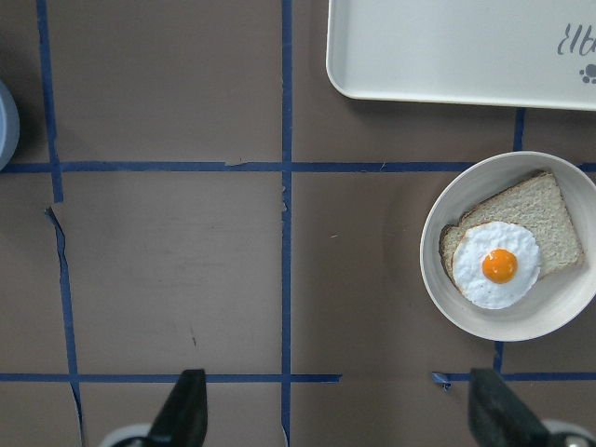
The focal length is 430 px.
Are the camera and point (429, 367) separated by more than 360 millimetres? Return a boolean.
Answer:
true
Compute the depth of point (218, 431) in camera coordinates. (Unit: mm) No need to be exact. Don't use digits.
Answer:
five hundred two millimetres
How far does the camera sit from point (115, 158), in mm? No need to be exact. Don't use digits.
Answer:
four hundred forty-eight millimetres
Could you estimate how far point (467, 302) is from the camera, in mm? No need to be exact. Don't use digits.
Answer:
four hundred sixty-nine millimetres
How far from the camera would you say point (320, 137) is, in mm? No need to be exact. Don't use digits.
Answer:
four hundred forty-six millimetres
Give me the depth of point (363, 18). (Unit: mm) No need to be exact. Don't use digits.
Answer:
four hundred twenty-six millimetres
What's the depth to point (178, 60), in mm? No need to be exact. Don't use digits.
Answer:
four hundred thirty-two millimetres
